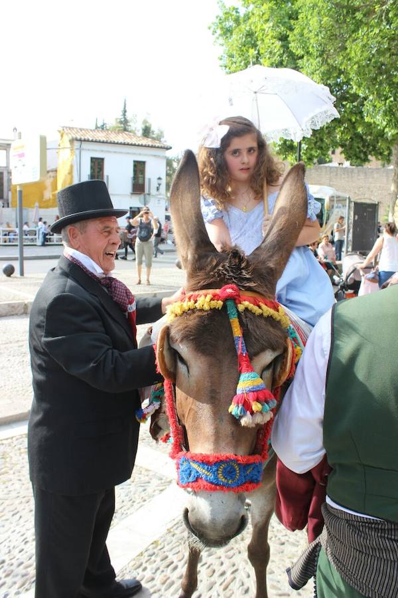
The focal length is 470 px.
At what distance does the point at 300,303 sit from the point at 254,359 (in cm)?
106

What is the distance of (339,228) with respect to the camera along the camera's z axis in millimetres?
22250

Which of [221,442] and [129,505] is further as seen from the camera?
[129,505]

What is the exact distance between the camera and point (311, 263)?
113 inches

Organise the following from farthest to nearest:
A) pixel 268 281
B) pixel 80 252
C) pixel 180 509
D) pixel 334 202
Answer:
pixel 334 202, pixel 180 509, pixel 80 252, pixel 268 281

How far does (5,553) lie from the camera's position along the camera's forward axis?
3.15 metres

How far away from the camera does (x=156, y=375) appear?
228 centimetres

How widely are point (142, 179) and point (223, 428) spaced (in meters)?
47.5

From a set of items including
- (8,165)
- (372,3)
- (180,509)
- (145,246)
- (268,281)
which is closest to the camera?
(268,281)

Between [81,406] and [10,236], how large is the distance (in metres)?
35.0

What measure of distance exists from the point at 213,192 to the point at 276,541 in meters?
2.53

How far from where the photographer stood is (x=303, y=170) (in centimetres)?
240

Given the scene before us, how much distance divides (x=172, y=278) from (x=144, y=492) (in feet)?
40.1

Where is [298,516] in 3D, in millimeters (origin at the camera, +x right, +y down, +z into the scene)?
(439, 956, 2055)

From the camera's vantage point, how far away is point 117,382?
2189 millimetres

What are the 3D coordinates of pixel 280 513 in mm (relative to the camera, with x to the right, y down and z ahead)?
(384, 1010, 2205)

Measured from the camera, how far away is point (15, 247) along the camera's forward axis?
104 ft

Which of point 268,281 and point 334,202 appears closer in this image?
point 268,281

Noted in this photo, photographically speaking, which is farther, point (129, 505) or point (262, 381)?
point (129, 505)

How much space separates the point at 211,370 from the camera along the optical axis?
1806 millimetres

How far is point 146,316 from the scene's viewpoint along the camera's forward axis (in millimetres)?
3004

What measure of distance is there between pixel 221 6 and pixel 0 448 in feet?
72.0

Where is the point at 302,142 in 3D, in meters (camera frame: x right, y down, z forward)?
(3.73, -5.65, 16.89)
